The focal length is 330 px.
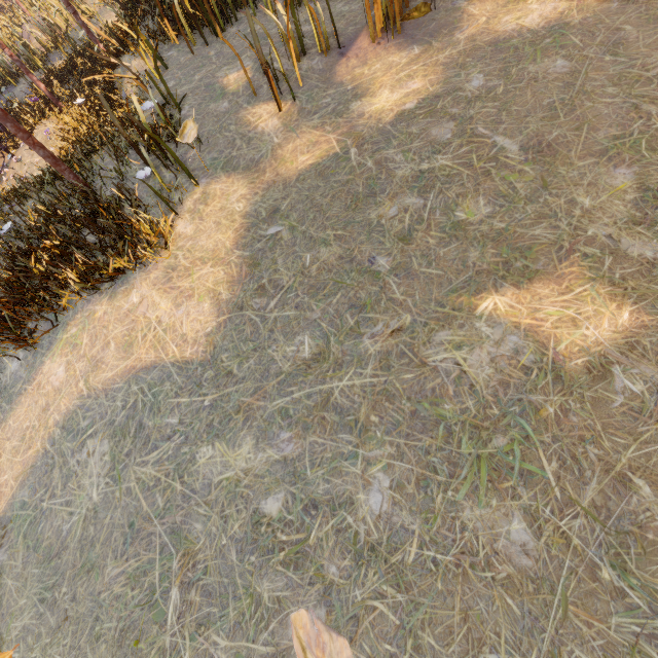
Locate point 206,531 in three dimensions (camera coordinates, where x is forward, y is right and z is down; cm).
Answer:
(270, -101, 166)

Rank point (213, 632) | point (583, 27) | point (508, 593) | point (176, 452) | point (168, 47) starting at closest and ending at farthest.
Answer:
point (508, 593)
point (213, 632)
point (176, 452)
point (583, 27)
point (168, 47)

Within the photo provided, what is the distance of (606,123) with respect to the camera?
328cm

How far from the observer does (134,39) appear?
802 cm

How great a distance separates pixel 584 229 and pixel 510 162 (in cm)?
110

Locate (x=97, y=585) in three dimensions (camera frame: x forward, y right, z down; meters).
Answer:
(2.82, -1.99, 2.20)

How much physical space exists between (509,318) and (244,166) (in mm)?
4164

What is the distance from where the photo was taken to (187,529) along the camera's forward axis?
276cm

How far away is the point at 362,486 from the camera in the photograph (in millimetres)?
2465

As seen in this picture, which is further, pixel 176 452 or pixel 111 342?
pixel 111 342

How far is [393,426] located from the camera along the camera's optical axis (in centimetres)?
259

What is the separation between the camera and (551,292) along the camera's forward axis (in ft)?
8.79

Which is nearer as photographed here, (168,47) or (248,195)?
(248,195)

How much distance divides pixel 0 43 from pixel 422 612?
15.0 m

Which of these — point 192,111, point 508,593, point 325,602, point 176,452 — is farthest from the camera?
point 192,111

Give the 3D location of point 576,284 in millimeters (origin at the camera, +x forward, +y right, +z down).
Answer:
(2648, 1990, -360)

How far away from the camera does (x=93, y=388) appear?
3816 mm

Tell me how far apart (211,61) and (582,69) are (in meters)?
6.69

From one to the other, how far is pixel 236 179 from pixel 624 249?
4514 mm

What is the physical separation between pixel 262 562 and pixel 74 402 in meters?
2.95

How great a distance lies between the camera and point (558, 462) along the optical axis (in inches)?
85.2

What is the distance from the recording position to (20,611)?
2.99 meters

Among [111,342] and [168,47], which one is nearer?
[111,342]
